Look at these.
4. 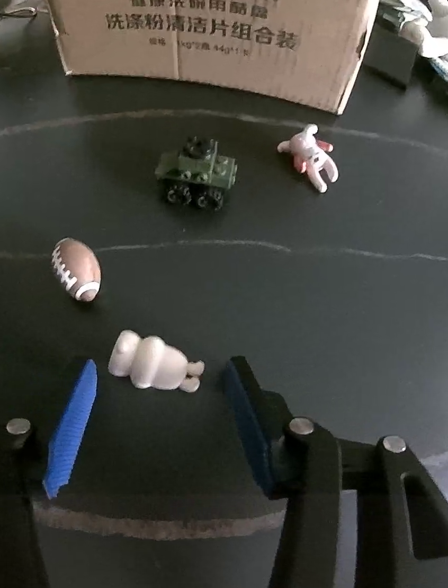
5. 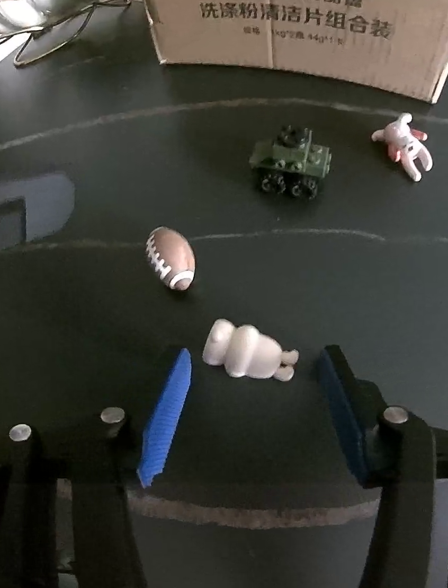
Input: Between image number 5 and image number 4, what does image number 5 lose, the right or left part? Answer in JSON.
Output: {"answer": "right"}
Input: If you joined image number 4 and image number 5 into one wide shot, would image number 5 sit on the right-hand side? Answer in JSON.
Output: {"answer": "no"}
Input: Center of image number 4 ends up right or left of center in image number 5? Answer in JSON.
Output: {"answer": "right"}
